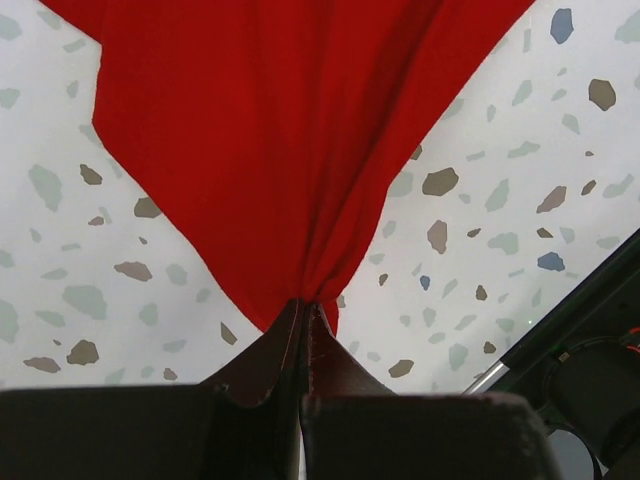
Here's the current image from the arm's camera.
Camera-wise, the point at (259,15) or the point at (554,193), which is closer? The point at (259,15).
Camera-wise, the point at (179,128) or the point at (601,276), which is closer? The point at (179,128).
Could you estimate how far the point at (138,152) is from the camera, in inches? 7.6 inches.
Camera distance of the point at (404,85), in inches? 7.4 inches.
What's the z-distance of the point at (386,120) from the camera, in inches? 7.6 inches.
